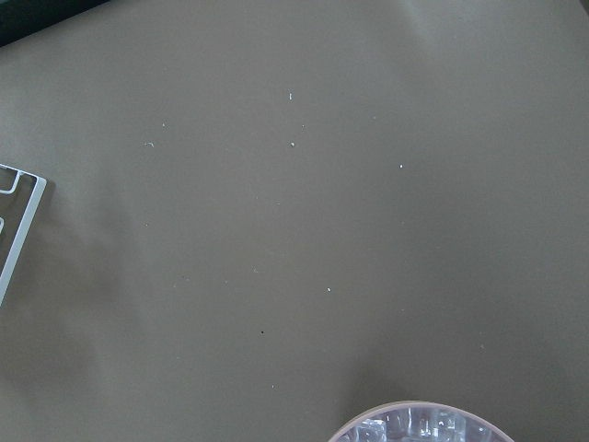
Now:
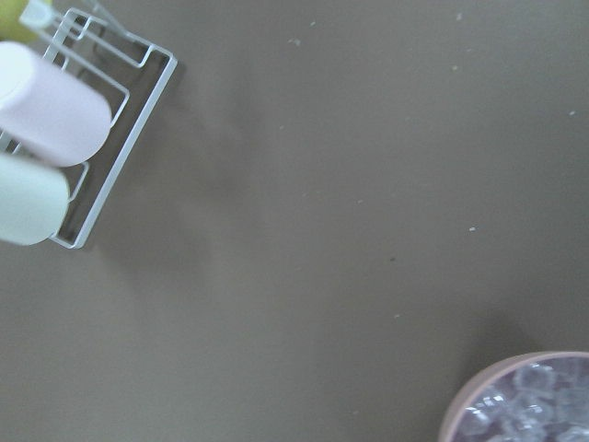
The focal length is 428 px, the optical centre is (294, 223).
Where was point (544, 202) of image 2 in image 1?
[391, 252]
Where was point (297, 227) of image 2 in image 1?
[173, 316]
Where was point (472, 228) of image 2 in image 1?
[328, 289]
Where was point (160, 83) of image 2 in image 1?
[32, 203]
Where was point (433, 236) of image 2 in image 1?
[297, 302]
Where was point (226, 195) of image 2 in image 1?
[105, 297]
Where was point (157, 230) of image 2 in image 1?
[46, 342]
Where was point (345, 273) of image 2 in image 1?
[223, 352]
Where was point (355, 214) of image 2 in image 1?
[224, 294]
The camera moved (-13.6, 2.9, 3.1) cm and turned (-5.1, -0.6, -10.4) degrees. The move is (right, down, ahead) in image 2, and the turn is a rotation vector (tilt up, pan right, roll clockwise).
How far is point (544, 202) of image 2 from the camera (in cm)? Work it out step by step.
In image 1: (391, 252)
Lens distortion: small
Corrected for the turn = (391, 252) rotated by (5.1, 0.6, 10.4) degrees = (392, 231)
Parallax in x = 392 - 544 = -152 px
Pixels from centre = 392 - 294 = 98 px
Depth = (focal length * move right - pixels from centre * move ahead) / parallax = (428 * (-13.6) - 98 * 3.1) / (-152) = (-5820.8 - 303.8) / (-152) = -6124.6 / (-152) = 40.3 cm
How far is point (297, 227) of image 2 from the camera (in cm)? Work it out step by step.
In image 1: (173, 316)
Lens distortion: small
Corrected for the turn = (173, 316) rotated by (5.1, 0.6, 10.4) degrees = (168, 254)
Parallax in x = 168 - 297 = -129 px
Pixels from centre = 168 - 294 = -126 px
Depth = (focal length * move right - pixels from centre * move ahead) / parallax = (428 * (-13.6) - (-126) * 3.1) / (-129) = (-5820.8 - (-390.6)) / (-129) = -5430.2 / (-129) = 42.1 cm
